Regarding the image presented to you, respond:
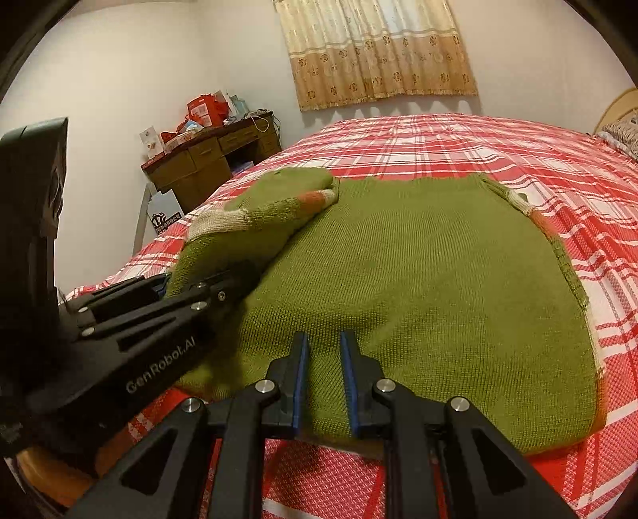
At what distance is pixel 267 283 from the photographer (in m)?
0.146

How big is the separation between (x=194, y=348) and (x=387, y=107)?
2.045m

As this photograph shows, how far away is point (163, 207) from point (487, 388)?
186.4 centimetres

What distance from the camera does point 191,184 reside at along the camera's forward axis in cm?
132.4

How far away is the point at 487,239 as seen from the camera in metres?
0.130

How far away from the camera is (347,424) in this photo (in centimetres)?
8.5

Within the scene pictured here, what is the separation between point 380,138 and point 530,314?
0.539 m

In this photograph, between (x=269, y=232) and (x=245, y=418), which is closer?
(x=245, y=418)

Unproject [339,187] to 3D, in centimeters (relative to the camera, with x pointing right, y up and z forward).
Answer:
(2.0, 9.3, 24.7)

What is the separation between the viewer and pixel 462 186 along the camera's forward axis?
0.203 metres

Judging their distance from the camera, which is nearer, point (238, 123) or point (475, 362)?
point (475, 362)

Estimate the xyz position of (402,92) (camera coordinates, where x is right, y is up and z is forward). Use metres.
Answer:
(0.590, 1.325, 1.343)

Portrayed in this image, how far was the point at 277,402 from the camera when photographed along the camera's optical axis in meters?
0.073

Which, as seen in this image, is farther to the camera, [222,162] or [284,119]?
[284,119]

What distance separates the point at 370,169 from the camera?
0.318 m

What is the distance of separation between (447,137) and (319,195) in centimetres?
41.3

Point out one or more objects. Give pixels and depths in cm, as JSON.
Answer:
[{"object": "red plaid bed", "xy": [479, 152], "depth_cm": 30.3}]

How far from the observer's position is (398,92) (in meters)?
1.358
